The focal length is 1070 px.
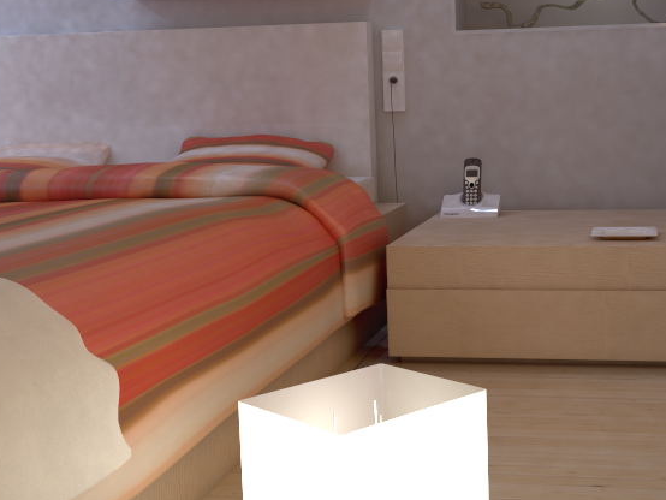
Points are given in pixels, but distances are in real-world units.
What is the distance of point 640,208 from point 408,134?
0.86 metres

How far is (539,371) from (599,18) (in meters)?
1.64

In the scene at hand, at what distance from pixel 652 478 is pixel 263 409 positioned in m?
0.87

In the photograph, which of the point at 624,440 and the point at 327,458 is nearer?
the point at 327,458

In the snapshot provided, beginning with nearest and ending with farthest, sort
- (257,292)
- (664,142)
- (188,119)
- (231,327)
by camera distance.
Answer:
1. (231,327)
2. (257,292)
3. (664,142)
4. (188,119)

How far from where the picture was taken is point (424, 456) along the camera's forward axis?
141 centimetres

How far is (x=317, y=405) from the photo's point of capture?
158 centimetres

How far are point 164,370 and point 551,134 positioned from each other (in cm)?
225

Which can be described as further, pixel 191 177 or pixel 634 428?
pixel 191 177

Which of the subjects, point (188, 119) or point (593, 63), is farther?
point (188, 119)

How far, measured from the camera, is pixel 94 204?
2.61 metres

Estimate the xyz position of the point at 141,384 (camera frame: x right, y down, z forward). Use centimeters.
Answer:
(-29, 20, 168)

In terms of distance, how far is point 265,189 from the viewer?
9.21ft

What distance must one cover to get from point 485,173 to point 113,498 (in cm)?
242

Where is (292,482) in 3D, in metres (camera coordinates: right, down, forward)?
(-0.05, 0.30, 1.41)

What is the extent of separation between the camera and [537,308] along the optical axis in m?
2.81

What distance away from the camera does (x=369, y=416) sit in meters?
1.64

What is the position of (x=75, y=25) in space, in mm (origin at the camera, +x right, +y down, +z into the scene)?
(-965, -845, 4101)

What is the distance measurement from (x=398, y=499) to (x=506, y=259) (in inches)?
59.8

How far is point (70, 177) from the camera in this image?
2.96m

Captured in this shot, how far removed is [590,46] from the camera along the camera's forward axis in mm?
3578

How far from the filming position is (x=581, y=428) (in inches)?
91.1

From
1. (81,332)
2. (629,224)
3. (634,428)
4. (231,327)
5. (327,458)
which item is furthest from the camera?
(629,224)
